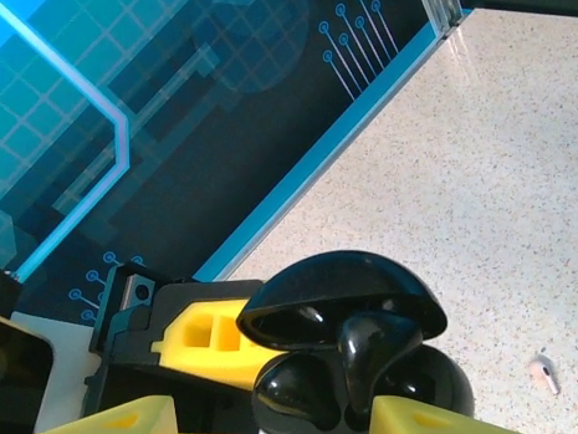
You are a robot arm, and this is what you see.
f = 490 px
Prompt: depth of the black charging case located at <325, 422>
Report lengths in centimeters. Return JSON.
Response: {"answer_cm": 10.9}

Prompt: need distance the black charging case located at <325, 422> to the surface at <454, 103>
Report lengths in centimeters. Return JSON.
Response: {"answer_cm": 66.1}

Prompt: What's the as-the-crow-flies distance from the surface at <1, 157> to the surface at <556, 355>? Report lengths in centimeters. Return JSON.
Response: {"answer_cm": 63.4}

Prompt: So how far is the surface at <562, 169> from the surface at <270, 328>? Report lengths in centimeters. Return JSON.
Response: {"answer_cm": 53.9}

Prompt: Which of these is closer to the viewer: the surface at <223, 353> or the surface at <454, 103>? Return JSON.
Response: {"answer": "surface at <223, 353>"}

